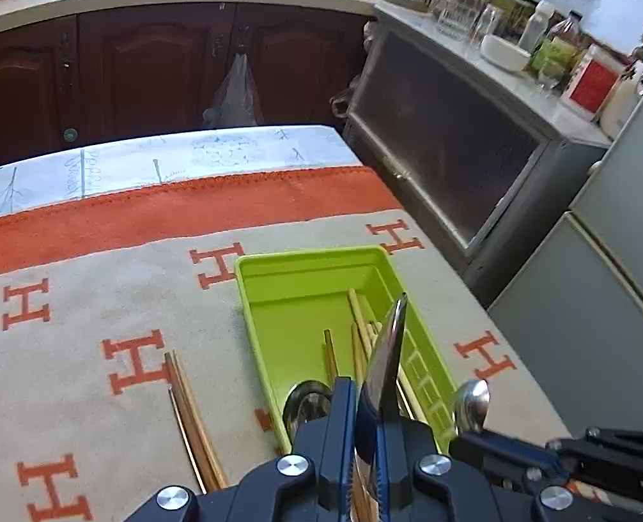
- the spot at pixel x=333, y=174 distance to camera: 44.3 centimeters.
- the spot at pixel x=101, y=91 distance to camera: 75.2 centimeters.
- the spot at pixel x=54, y=468 distance to camera: 18.2 centimeters.
- the spot at pixel x=316, y=13 distance to camera: 84.4 centimeters.
